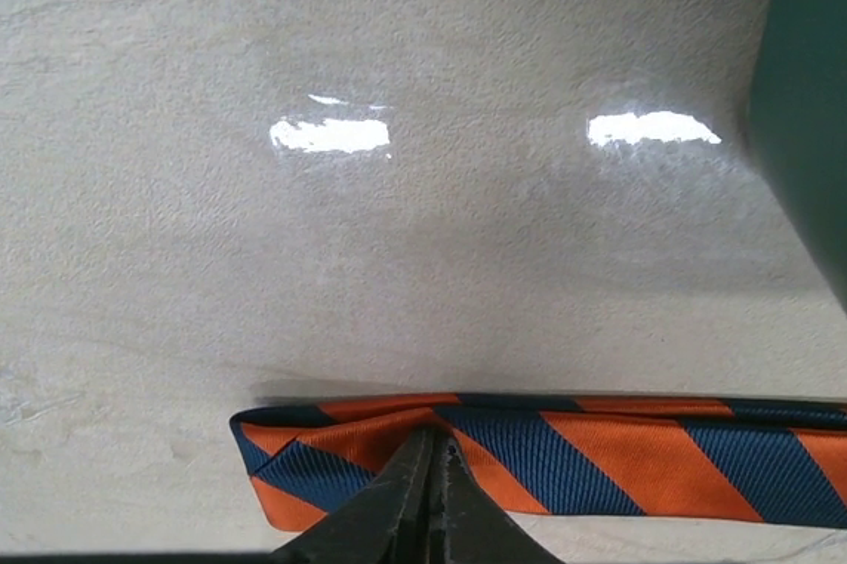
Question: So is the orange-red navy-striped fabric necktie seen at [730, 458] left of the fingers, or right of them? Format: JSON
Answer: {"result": "right"}

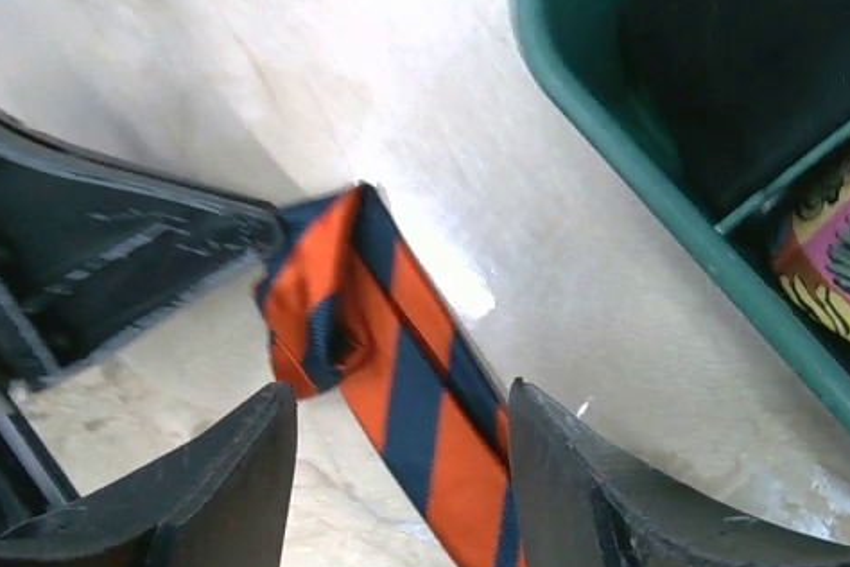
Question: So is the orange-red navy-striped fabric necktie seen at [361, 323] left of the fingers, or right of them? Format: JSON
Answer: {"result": "left"}

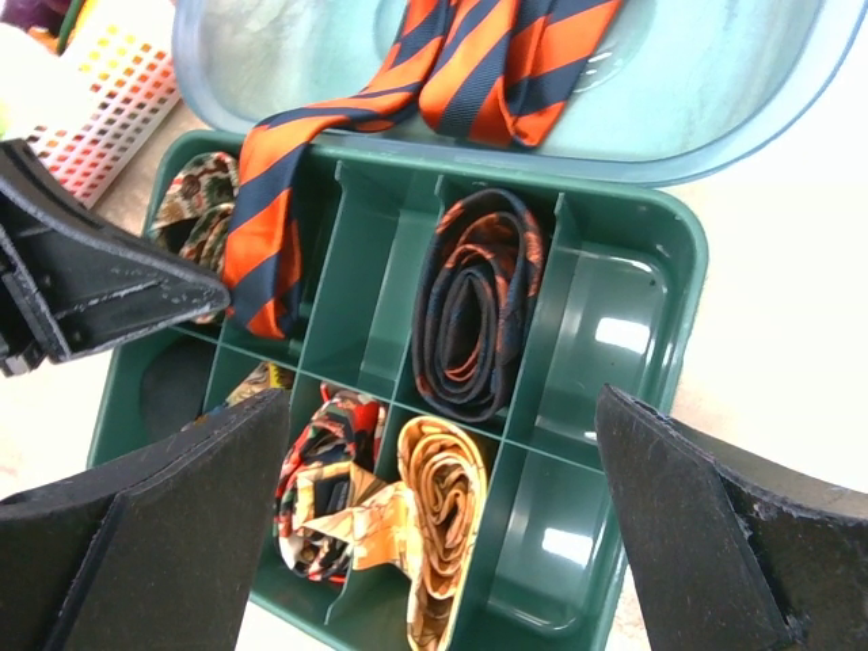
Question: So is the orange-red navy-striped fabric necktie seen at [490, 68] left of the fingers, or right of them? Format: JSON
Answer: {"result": "right"}

